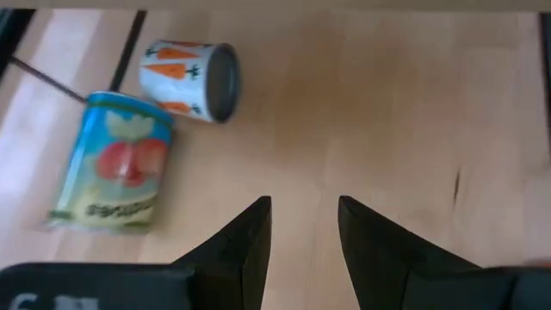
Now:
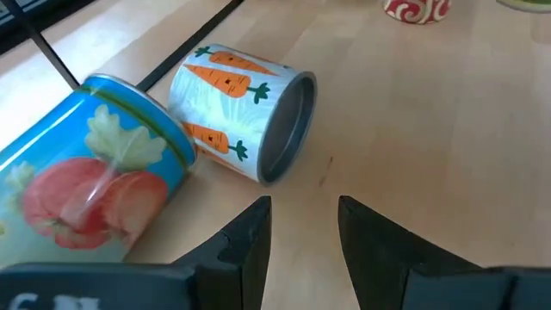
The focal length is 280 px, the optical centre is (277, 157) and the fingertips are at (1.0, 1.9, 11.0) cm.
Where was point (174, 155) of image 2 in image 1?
[160, 123]
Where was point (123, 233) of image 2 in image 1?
[153, 174]
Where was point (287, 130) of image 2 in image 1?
[225, 84]
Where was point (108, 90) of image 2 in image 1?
[106, 101]
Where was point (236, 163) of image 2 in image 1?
[197, 117]
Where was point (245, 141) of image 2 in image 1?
[197, 103]
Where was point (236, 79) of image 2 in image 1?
[176, 67]
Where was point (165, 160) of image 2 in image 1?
[157, 128]
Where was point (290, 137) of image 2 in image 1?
[230, 86]
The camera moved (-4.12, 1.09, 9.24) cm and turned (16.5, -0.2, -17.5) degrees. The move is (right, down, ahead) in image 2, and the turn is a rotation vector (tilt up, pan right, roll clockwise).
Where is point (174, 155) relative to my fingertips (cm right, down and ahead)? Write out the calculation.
Same point in image 1: (160, 123)
Lens distortion: small, but there's too little parallax to triangulate reliably
Depth by eye ≈ 13.6 cm
Right of the camera = (x - centre x) × depth / focal length = (174 - 277) × 13.6 / 280 = -5.0 cm
Down from the camera = (y - centre y) × depth / focal length = (155 - 157) × 13.6 / 280 = -0.1 cm
Offset = (right, down, depth) - fingertips = (-5.0, -0.1, 13.6) - (1.0, 1.9, 11.0) = (-6.0, -2.0, 2.6) cm
Between the fingers? no
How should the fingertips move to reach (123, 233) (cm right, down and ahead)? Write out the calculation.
Same point in image 1: (153, 174)
Lens distortion: small, but there's too little parallax to triangulate reliably
Depth by eye ≈ 12.1 cm
Right of the camera = (x - centre x) × depth / focal length = (123 - 277) × 12.1 / 280 = -6.7 cm
Down from the camera = (y - centre y) × depth / focal length = (233 - 157) × 12.1 / 280 = 3.3 cm
Offset = (right, down, depth) - fingertips = (-6.7, 3.3, 12.1) - (1.0, 1.9, 11.0) = (-7.7, 1.4, 1.1) cm
Between the fingers? no
